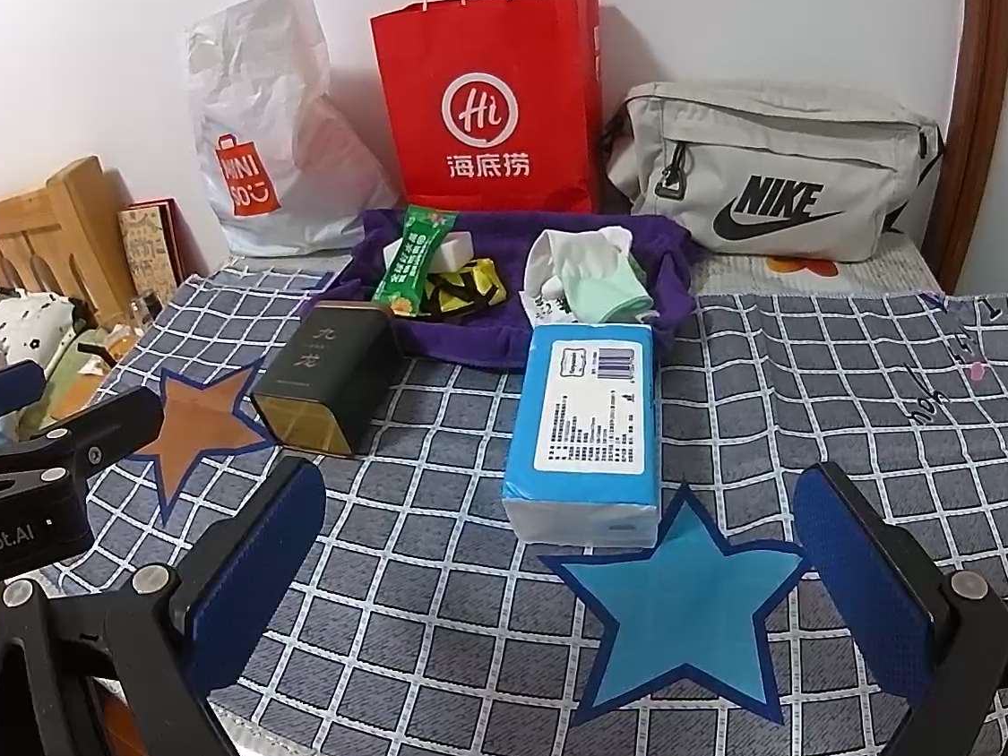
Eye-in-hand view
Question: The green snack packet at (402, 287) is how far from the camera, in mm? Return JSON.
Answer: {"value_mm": 493}

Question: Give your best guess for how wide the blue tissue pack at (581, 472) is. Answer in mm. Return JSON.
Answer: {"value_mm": 88}

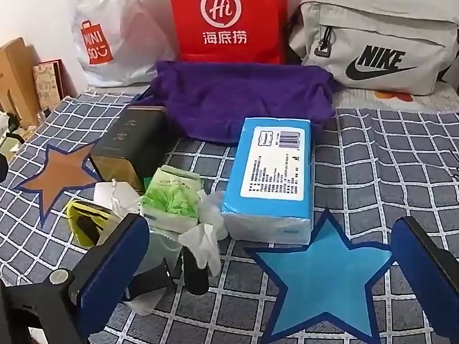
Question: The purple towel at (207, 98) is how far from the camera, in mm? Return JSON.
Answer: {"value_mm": 533}

